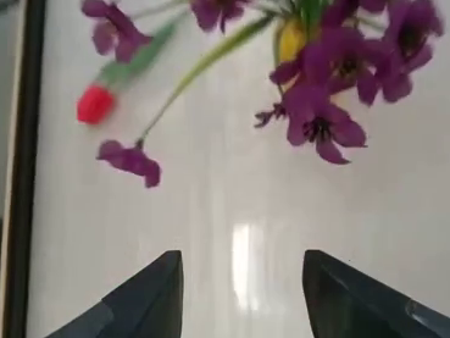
Which way, and how far, should the hand shift sideways to be centered on the green stem near (173,3) (inches)? Tell me briefly. -> Roughly 2.0in to the left for the green stem near (173,3).
Move the jaws to point at the red tulip near (98,99): how far each way (inches)? Tell me briefly. -> The move is 5.3in to the left and 0.4in up.
So how far away from us is the red tulip near (98,99) in this picture (inches)? Tell me briefly. -> The depth is 17.6in.
What is the projected distance from the fingertips to the green stem near (173,3) along the approach direction (inches)? Tell me briefly. -> 16.6in ahead.
In the hand cam, gripper up or down to aim squarely at the green stem near (173,3)? Tell me briefly. -> The gripper should go up.
